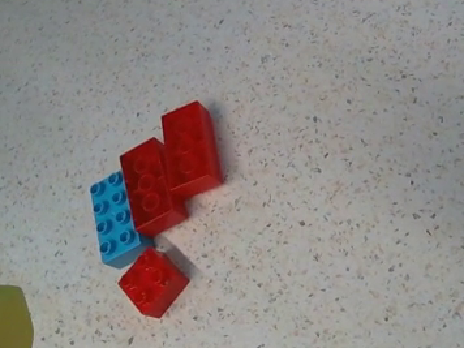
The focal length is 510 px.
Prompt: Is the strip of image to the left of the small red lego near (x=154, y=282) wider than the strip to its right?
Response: No.

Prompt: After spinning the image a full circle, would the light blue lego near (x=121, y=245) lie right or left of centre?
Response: Left.

